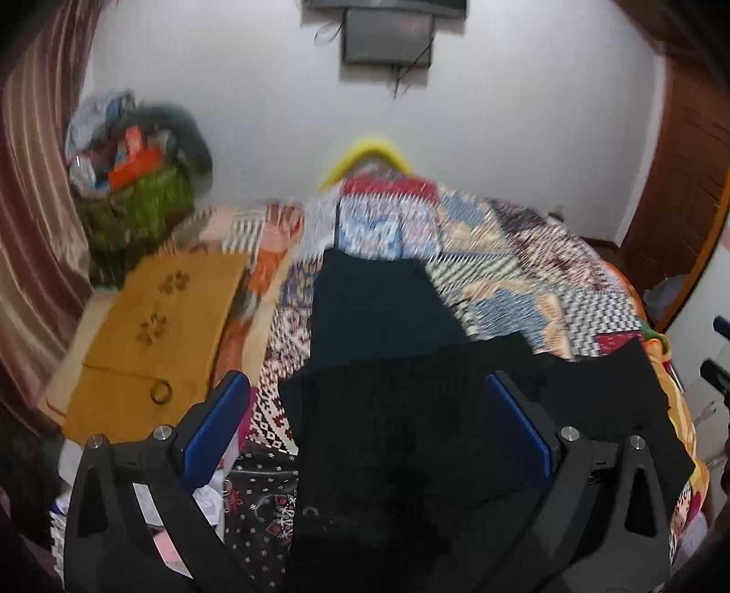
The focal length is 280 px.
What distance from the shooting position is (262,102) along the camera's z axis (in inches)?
41.37

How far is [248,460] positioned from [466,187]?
1594 mm

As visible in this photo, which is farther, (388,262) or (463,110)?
(463,110)

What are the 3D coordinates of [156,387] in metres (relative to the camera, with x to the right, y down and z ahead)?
(-0.341, 0.150, 0.343)

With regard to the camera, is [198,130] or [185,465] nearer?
[185,465]

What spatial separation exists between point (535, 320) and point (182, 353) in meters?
0.578

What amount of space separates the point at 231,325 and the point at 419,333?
1.200ft

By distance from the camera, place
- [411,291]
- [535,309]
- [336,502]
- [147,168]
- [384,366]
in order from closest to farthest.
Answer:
[336,502], [384,366], [535,309], [411,291], [147,168]

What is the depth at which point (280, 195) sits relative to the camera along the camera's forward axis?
1.399 m

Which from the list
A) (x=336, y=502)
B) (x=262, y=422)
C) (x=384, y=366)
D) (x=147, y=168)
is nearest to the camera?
(x=336, y=502)

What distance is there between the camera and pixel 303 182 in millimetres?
1364

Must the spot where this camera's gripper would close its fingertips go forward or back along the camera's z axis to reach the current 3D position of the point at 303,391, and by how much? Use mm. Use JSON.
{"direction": "forward", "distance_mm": 200}

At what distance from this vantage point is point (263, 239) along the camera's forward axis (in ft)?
2.481

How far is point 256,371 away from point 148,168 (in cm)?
117.1

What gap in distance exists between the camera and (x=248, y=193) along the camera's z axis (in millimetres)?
1366

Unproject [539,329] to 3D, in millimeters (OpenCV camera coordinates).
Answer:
(261, 53, 364)

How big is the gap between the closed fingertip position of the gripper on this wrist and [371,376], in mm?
218

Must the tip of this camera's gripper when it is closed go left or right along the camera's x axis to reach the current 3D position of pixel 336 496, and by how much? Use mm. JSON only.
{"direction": "left", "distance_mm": 29}

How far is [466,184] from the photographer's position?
1.437 meters

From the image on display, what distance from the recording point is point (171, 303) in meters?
0.481

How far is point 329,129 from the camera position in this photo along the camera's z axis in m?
1.190

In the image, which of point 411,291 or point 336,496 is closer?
point 336,496

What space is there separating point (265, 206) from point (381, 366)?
0.705 metres

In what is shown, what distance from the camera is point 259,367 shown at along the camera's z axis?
1.155ft

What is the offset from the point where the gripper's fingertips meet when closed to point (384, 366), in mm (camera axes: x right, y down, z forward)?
(23, 56, 214)

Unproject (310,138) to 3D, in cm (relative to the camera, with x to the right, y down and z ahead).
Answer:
(-27.6, -76.5, 121.2)

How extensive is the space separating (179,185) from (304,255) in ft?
3.635
